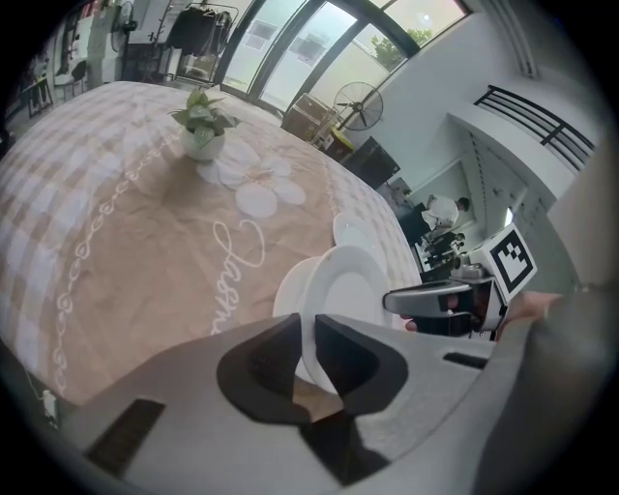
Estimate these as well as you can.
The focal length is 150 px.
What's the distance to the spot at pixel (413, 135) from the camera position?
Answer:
~199.4 cm
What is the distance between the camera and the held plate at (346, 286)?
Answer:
~14.3 cm
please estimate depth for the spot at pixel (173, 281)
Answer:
~9.7 cm
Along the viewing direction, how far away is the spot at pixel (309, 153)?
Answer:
~36.7 cm
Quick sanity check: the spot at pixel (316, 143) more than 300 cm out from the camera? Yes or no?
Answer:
No
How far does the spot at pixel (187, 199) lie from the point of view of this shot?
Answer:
~13.2 cm
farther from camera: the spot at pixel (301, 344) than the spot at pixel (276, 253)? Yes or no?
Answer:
No
